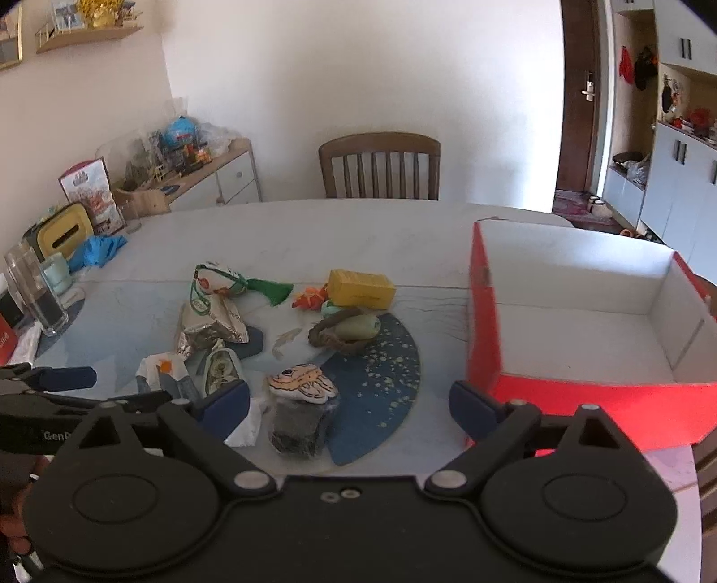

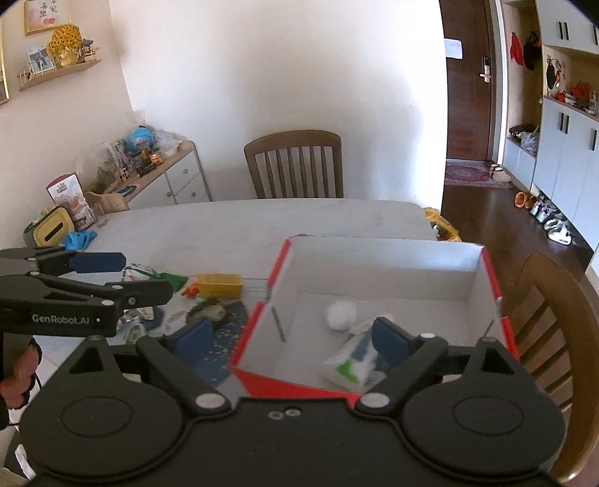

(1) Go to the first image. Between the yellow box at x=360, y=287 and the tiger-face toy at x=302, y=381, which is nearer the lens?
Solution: the tiger-face toy
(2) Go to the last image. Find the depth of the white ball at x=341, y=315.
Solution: about 374 mm
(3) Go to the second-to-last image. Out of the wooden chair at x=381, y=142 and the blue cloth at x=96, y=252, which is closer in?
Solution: the blue cloth
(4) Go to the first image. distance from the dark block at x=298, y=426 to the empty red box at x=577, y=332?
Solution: about 321 mm
